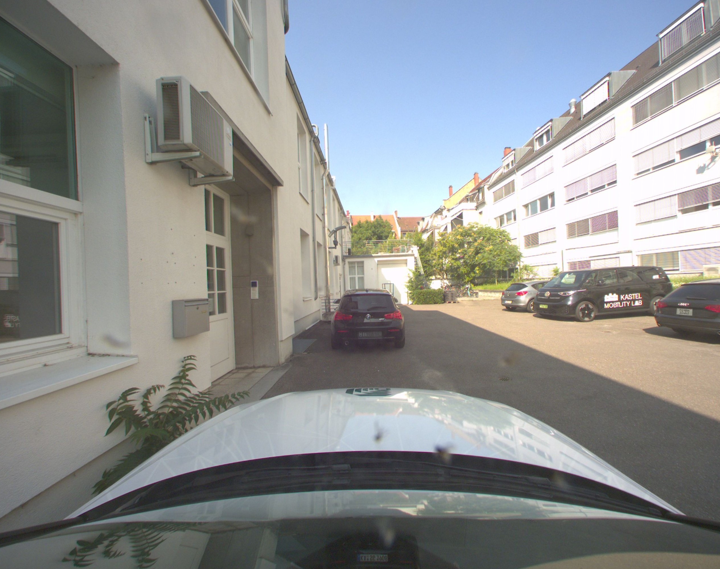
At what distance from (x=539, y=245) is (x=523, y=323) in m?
19.9

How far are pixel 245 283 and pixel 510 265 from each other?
31.0 metres

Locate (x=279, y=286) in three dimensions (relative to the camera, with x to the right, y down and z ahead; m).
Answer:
(-1.56, 0.04, 5.39)

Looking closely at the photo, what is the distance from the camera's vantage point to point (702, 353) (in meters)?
5.23

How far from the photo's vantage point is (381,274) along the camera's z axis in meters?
22.8

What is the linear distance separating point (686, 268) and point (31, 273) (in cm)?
2348

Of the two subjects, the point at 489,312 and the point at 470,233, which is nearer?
the point at 489,312

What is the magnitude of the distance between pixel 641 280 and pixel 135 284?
47.0ft

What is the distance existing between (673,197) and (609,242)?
4220 mm

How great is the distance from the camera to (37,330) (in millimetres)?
2289

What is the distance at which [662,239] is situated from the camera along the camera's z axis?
15502 millimetres

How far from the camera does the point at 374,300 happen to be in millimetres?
6294

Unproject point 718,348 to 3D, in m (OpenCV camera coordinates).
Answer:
(7.40, 1.30, 5.55)

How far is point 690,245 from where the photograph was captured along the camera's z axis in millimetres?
14233

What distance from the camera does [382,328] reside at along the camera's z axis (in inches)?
242

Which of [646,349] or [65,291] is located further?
[646,349]

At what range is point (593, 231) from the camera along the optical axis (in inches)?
783

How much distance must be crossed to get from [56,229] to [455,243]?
95.3 feet

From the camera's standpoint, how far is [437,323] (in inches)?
399

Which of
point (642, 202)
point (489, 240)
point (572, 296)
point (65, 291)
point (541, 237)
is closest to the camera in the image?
point (65, 291)

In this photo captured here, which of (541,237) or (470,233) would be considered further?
(470,233)

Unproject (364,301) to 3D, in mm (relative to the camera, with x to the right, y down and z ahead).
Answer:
(105, 388, 6297)

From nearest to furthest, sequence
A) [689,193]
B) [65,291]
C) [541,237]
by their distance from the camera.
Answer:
[65,291], [689,193], [541,237]
